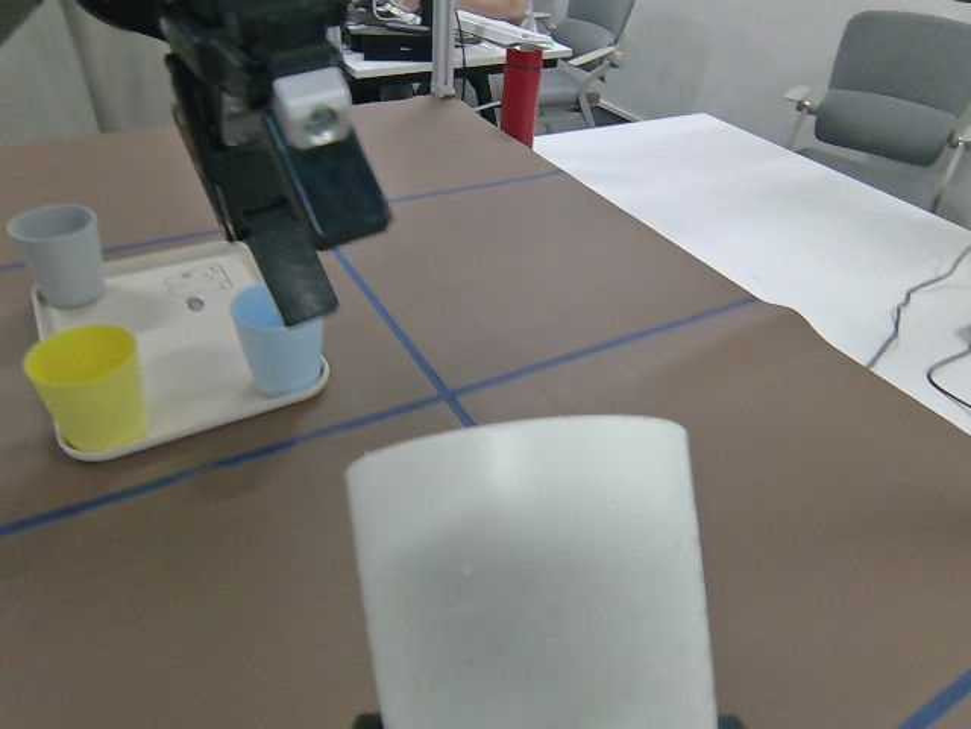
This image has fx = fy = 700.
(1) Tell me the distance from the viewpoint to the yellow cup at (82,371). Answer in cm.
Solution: 55 cm.
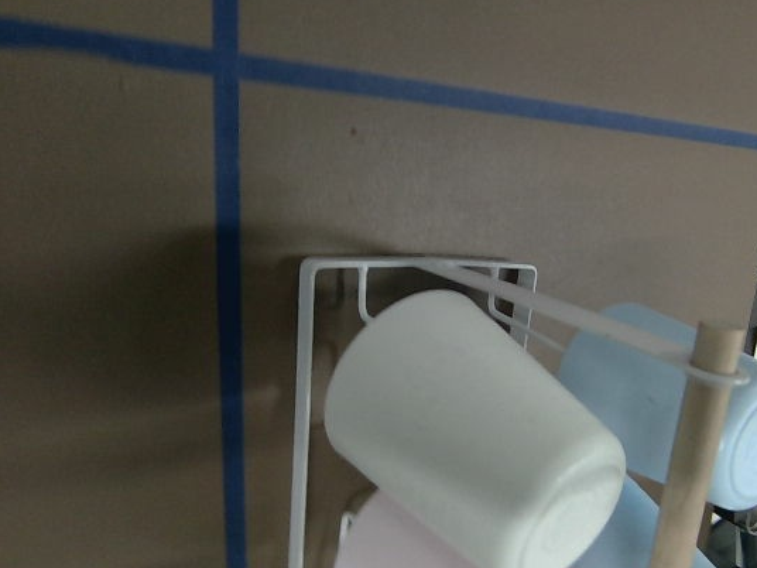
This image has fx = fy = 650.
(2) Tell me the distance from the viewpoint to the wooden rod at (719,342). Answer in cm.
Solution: 19 cm.
